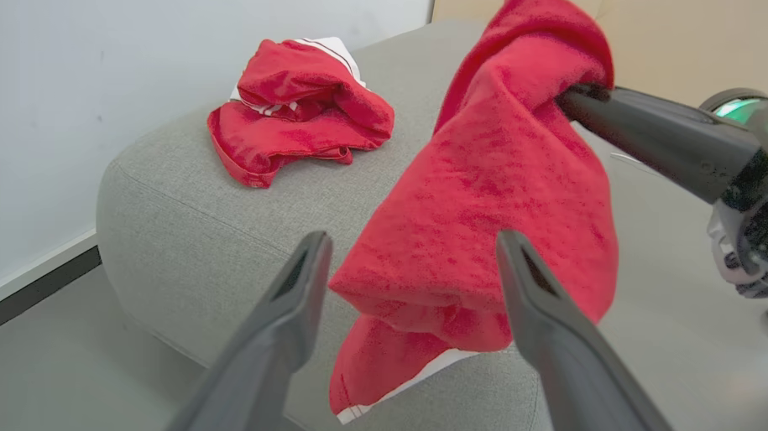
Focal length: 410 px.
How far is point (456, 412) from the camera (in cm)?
34.2
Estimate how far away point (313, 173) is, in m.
0.428
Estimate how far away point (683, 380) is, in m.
0.747
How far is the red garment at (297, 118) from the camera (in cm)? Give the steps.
Actual size ≈ 16.5 cm
Opposite edges: (239, 181), (347, 66)
Apparent size = √((347 − 239)² + (181 − 66)²) = 158 px
Depth = focal length × actual size ÷ apparent size = 410 × 16.5 ÷ 158 = 42.8 cm
